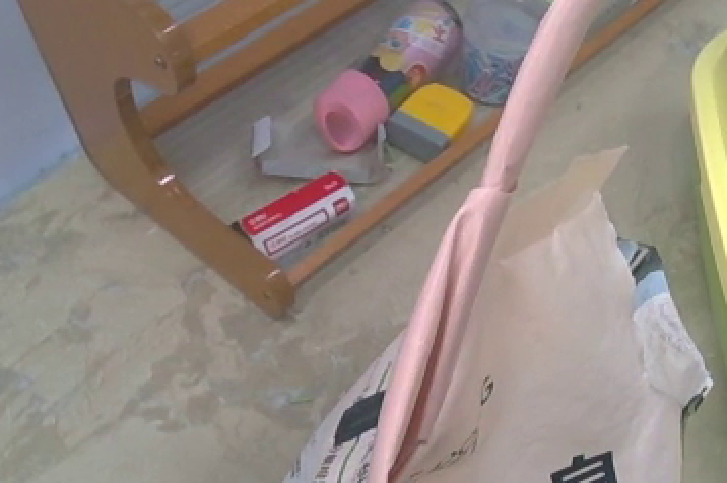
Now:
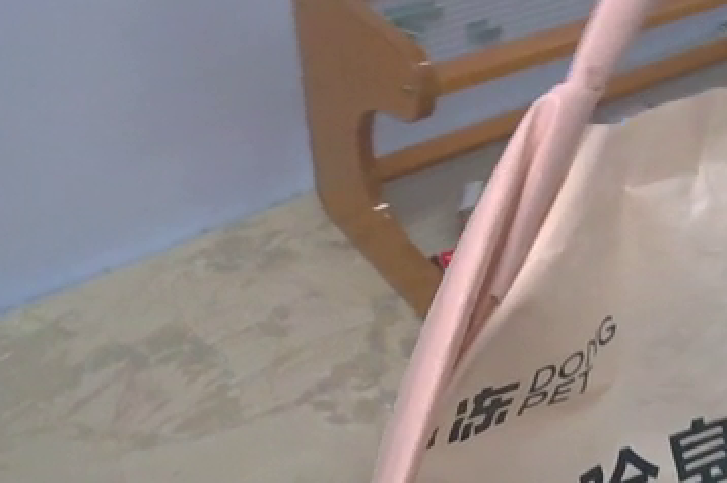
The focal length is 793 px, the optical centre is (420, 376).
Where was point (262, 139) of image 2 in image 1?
[5, 104]
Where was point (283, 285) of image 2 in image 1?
[74, 277]
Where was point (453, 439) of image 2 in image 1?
out of view
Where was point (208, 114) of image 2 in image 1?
out of view
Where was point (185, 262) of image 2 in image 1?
out of view
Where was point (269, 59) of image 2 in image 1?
out of view
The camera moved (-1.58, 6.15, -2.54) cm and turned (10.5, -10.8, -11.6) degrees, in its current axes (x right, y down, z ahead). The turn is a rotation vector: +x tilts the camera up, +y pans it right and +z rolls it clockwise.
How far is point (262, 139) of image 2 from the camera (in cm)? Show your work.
In image 1: (5, 104)
Lens distortion: small
Corrected for the turn = (5, 104) rotated by (-10.5, 10.8, 11.6) degrees = (235, 217)
Shift in y = 217 - 139 = 78 px
Pixels from centre = 217 - 376 = -159 px
Depth = (focal length · move down - pixels from centre · move ahead) / shift = (793 · 6.15 - (-159) · (-2.54)) / 78 = (4876.95 - 403.86) / 78 = 4473.09 / 78 = 57.3 cm
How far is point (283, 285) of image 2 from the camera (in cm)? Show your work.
In image 1: (74, 277)
Lens distortion: small
Corrected for the turn = (74, 277) rotated by (-10.5, 10.8, 11.6) degrees = (253, 376)
Shift in y = 376 - 285 = 91 px
Pixels from centre = 376 - 376 = 0 px
Depth = (focal length · move down - pixels from centre · move ahead) / shift = (793 · 6.15 - 0 · (-2.54)) / 91 = (4876.95 - 0) / 91 = 4876.95 / 91 = 53.6 cm
